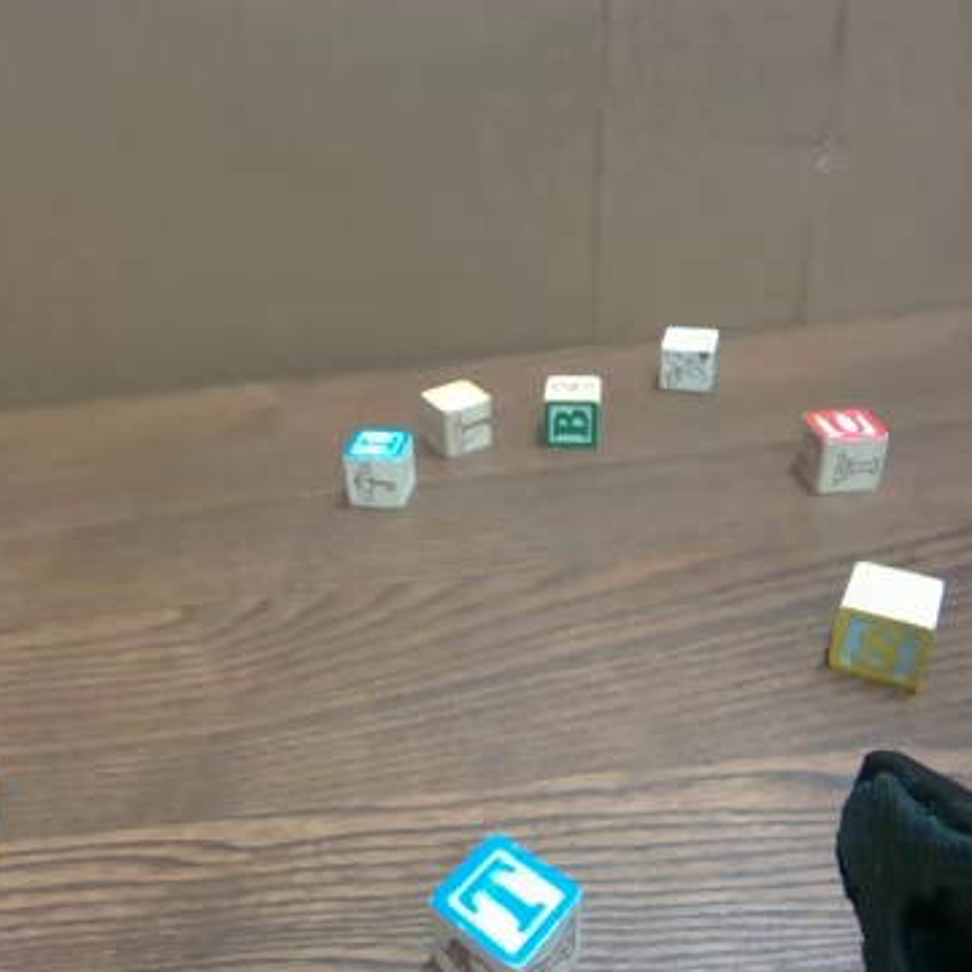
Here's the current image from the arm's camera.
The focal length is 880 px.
Which way do you tap the blue-faced cube at (503,903), right or left in this view, to open the gap between it and the pale cube at (846,441)?
Left.
Suppose the blue-faced cube at (503,903) is dragged straight away from the pale cube at (846,441). Which way does it move in the camera's view, right or left?
Left.
Scanning this photo from bottom to top, which do you reach first, the blue-faced cube at (503,903) or the pale cube at (846,441)?
The blue-faced cube.
Which wording, closer to or farther from, turns 'the green-marked cube at (571,390) is ___ the lens than the blue-faced cube at (503,903)' into a correct statement?
Farther from.
A helper must lay a rope straight from the camera to one object. Which requires the shortest rope, the blue-faced cube at (503,903) or the pale cube at (846,441)?
The blue-faced cube.
Which is nearer to bumping into the bottom border of the picture: the pale cube at (846,441) or the blue-faced cube at (503,903)?
The blue-faced cube.
